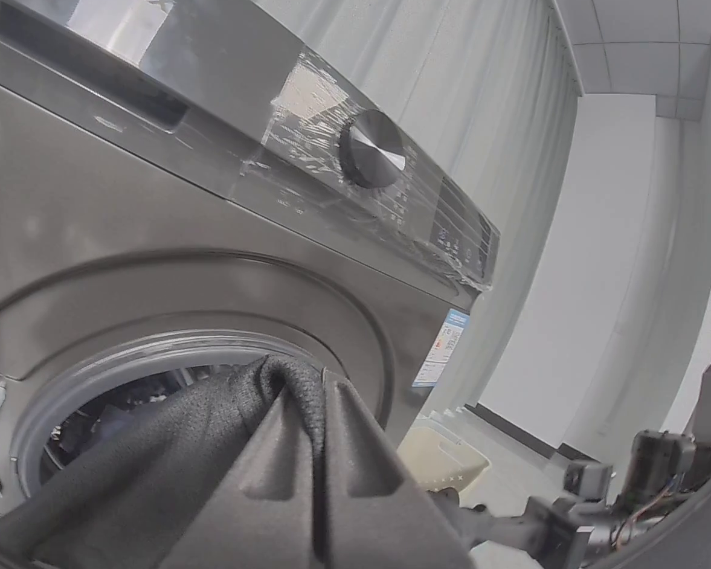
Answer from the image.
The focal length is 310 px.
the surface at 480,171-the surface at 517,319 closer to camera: The surface at 480,171
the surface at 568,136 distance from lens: 226 cm
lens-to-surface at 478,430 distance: 220 cm
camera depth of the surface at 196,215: 17 cm
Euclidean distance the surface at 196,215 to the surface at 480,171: 147 cm
